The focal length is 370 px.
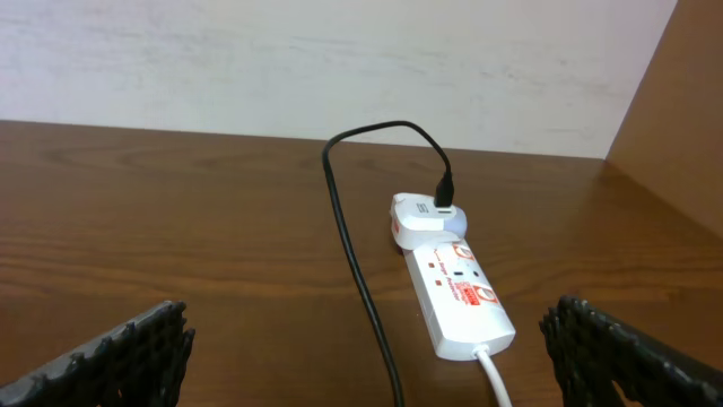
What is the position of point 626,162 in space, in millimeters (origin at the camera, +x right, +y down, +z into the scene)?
(472, -70, 639)

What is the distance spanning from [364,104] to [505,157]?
0.877ft

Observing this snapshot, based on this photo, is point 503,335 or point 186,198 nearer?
point 503,335

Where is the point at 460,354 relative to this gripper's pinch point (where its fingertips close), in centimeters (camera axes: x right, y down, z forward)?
(7.8, 8.1, 18.3)

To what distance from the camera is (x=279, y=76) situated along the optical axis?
0.560 m

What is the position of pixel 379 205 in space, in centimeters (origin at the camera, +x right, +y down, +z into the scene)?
(2.7, 0.4, 46.9)

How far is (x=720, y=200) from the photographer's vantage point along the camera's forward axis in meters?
0.483

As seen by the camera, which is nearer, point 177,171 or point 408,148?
point 177,171

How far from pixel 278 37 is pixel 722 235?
666 mm

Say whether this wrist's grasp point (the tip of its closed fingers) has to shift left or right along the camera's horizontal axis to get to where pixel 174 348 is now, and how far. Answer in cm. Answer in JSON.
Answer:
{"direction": "left", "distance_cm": 4.6}

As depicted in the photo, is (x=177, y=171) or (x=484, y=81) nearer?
(x=177, y=171)

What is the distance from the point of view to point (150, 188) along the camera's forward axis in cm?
45.3

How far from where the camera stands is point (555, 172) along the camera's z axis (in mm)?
613

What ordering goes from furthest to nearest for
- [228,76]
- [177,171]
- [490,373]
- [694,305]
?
1. [228,76]
2. [177,171]
3. [694,305]
4. [490,373]

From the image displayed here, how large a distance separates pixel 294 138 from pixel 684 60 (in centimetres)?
60.6

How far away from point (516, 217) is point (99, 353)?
482mm

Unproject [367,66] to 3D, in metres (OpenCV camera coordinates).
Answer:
(0.015, -0.210, 0.566)

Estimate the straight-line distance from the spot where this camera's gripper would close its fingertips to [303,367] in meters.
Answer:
0.195

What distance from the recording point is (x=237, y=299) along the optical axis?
31.5cm

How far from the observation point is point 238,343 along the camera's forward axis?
0.278 m

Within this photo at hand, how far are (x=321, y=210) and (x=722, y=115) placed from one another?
536 millimetres

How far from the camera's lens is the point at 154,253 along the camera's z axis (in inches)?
13.94

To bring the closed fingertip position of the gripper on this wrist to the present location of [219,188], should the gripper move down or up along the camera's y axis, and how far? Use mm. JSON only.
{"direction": "up", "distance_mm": 52}

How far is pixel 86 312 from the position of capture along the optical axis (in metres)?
0.288

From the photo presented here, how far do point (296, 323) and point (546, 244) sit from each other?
307 millimetres

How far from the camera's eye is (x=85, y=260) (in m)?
0.337

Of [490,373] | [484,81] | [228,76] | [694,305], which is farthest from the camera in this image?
[484,81]
